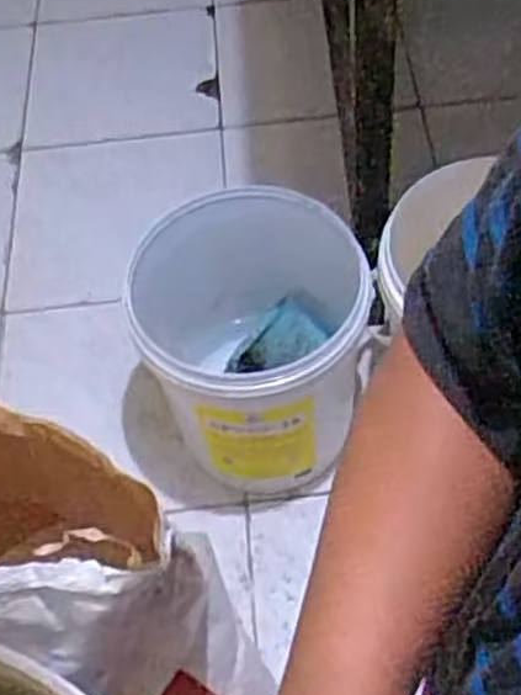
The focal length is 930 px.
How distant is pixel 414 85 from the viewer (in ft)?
3.88

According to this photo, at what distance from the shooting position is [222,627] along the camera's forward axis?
1108mm

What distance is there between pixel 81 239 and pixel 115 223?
0.08 m

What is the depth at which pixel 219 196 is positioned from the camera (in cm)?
127.6

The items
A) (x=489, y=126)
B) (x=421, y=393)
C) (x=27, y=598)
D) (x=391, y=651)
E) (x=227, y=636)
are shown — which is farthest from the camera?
(x=489, y=126)

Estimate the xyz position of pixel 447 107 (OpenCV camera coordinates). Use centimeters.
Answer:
(25.1, -32.2, 122.3)

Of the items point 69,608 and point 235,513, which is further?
point 235,513

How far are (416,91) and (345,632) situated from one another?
0.98 meters

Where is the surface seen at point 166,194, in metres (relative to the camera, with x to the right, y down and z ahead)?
(-0.195, -0.321, 1.933)

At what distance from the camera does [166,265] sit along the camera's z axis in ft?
4.41

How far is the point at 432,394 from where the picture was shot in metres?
0.36

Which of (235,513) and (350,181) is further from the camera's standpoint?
(235,513)

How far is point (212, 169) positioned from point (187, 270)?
59.6 centimetres

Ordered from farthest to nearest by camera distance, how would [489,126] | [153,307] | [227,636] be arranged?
[153,307], [489,126], [227,636]

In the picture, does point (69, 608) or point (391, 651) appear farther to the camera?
point (69, 608)

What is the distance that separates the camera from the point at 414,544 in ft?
1.11

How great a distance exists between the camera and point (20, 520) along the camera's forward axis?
1169 millimetres

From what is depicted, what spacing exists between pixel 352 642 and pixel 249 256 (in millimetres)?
1107

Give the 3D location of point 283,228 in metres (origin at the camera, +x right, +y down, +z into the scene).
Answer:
(0.036, -0.180, 1.393)

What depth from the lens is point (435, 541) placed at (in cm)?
33.9

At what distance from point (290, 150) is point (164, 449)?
72.1 cm

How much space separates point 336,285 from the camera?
1525mm

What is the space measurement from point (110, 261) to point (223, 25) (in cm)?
62.8
